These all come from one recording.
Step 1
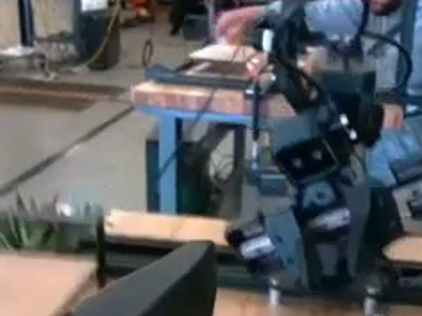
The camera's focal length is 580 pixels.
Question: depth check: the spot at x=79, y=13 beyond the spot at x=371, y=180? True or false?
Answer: true

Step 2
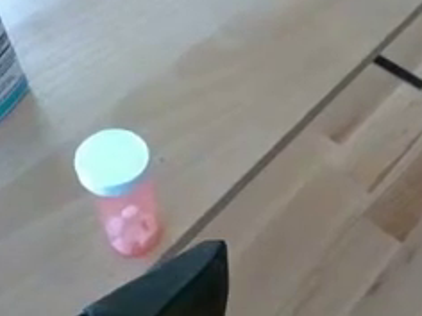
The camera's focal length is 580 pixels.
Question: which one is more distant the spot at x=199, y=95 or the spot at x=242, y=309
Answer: the spot at x=242, y=309

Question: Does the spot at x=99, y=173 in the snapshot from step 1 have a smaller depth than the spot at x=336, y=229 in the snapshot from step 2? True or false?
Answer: false

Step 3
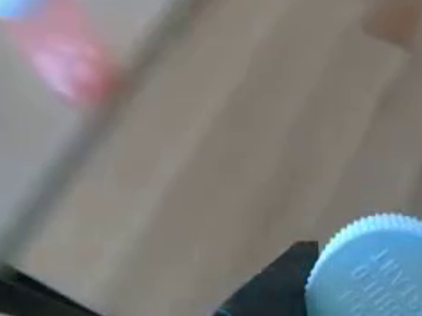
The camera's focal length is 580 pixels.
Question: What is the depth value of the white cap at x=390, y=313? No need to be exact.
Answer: 8 centimetres

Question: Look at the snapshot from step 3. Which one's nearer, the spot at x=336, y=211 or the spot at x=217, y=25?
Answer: the spot at x=336, y=211

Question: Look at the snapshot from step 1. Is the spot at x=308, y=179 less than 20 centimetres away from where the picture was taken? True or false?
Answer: false

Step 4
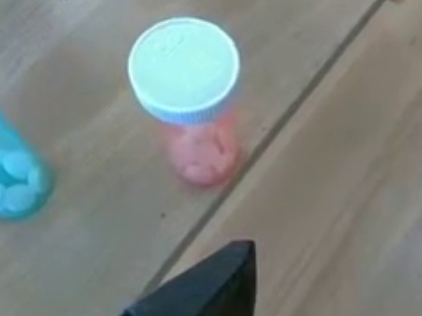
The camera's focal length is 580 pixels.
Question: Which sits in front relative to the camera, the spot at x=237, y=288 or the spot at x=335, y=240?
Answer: the spot at x=237, y=288

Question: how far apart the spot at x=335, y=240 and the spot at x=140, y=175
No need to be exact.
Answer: 17 centimetres

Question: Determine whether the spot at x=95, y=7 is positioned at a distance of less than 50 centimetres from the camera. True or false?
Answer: true

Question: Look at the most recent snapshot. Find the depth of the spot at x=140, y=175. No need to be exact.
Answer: 20 centimetres

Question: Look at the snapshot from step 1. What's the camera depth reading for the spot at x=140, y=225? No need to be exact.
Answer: 83 centimetres

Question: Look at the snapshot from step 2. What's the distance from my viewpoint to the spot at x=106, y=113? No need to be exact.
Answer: 32 centimetres

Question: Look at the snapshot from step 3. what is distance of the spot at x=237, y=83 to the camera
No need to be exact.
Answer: 39 centimetres

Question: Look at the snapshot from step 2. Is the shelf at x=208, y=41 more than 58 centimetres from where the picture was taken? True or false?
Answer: false

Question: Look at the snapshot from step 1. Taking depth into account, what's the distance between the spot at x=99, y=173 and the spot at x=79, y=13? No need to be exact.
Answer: 248 centimetres

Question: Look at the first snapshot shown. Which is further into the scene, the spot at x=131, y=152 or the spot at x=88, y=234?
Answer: the spot at x=131, y=152

